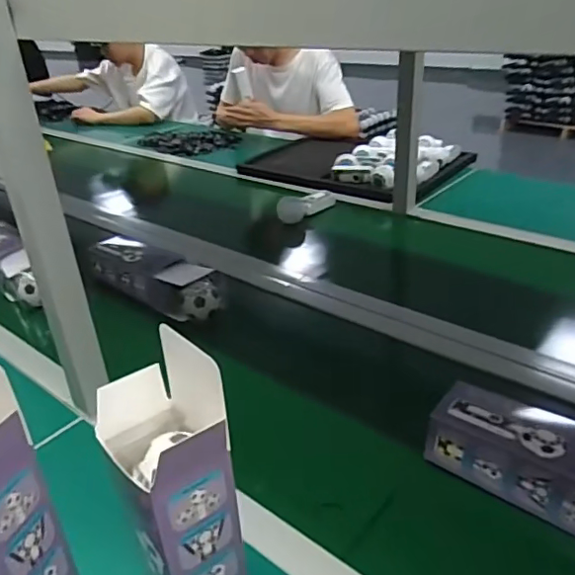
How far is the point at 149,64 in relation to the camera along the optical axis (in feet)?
7.045

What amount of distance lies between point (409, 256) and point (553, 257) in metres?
0.871

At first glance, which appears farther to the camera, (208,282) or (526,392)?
(208,282)

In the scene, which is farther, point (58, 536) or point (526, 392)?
point (526, 392)

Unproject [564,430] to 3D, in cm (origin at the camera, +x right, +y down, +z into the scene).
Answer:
(28.1, 14.5, 55.9)

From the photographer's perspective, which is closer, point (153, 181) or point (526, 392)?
point (526, 392)

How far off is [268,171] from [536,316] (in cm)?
122.6

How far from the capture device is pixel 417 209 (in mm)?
1248

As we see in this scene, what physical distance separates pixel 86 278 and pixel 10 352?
0.190 metres

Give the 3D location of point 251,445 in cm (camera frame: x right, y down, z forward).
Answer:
(-4.3, 18.6, 65.3)

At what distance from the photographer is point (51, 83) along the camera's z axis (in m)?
2.477

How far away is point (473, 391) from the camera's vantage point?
629 mm

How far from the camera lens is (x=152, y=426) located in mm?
442

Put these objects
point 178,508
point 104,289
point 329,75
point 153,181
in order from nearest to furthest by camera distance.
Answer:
1. point 178,508
2. point 104,289
3. point 329,75
4. point 153,181

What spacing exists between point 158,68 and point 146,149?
0.425m

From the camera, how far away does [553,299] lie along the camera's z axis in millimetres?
2008

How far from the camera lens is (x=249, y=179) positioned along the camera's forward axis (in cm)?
154.1

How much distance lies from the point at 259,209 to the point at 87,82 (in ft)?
3.735

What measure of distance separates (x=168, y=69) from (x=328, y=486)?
1961mm

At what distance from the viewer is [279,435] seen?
67.1 cm

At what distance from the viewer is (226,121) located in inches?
69.83

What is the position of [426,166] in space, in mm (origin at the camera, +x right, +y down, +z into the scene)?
(348, -303, 1381)

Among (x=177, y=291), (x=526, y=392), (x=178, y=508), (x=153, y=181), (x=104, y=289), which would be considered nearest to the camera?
(x=178, y=508)
